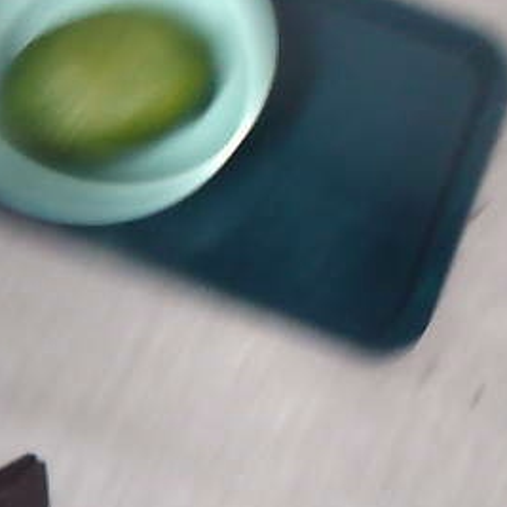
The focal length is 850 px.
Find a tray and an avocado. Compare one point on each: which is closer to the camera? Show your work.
Tray: at (363, 185), depth ≈ 37.8 cm
Avocado: at (105, 82), depth ≈ 31.8 cm
Compare the depths: 31.8 < 37.8
Answer: avocado
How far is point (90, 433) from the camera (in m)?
0.35
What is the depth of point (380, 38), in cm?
38.7
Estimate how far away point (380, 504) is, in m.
0.37
